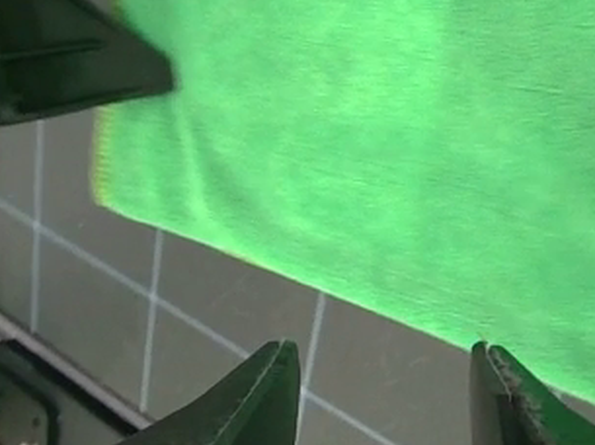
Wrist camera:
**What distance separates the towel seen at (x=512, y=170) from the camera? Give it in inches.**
9.5 in.

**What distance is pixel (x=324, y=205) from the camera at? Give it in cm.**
29.4 cm.

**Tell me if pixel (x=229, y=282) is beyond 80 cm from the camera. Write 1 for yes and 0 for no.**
0

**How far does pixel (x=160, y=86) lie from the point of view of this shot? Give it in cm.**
33.3 cm.

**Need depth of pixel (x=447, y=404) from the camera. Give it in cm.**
29.4 cm.

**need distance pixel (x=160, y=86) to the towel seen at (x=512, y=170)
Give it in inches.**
6.3 in.

